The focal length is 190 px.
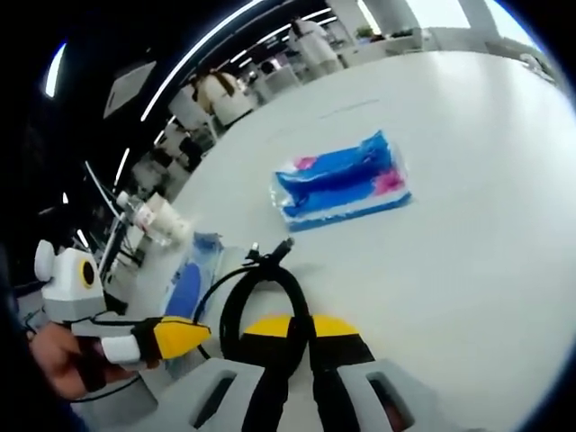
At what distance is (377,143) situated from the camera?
0.502ft

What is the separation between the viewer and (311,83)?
0.689 m

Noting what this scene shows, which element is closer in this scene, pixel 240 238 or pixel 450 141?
pixel 450 141

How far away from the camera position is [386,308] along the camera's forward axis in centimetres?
10.5

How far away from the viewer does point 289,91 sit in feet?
6.778

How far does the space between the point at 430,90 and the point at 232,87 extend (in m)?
2.084

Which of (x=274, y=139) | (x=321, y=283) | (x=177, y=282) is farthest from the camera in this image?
(x=274, y=139)

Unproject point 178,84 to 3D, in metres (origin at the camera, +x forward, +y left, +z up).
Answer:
(2.887, 2.725, 3.249)

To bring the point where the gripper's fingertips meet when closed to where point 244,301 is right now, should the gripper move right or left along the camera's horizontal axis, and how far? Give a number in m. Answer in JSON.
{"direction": "left", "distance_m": 0.059}

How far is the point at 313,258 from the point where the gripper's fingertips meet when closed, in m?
0.042

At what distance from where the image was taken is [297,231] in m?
0.190

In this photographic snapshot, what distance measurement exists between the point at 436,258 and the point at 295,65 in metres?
3.054

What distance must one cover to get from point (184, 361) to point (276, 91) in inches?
105.15

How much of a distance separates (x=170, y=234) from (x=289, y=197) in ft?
0.910

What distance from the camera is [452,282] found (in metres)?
0.089

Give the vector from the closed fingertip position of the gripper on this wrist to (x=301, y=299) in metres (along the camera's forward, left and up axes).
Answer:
(-0.002, 0.008, 0.003)

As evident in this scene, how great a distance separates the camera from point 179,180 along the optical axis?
11.838 feet

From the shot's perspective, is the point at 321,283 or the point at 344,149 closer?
the point at 321,283

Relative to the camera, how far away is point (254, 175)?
32.9cm

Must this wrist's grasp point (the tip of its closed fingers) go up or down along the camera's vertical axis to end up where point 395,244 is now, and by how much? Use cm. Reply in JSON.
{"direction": "up", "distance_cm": 4.0}

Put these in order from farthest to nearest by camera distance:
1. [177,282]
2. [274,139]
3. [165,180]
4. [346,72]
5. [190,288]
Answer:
[165,180] → [346,72] → [274,139] → [177,282] → [190,288]

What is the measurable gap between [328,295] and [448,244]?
3.82 inches

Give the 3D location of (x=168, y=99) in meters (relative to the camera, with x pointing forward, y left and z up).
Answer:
(3.067, 3.051, 2.987)

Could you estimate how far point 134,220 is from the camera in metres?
0.316

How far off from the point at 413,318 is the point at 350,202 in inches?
4.51

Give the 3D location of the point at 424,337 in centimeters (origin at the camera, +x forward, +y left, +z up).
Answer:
(8.0, -7.7, -6.8)

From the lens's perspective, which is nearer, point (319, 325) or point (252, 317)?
point (319, 325)
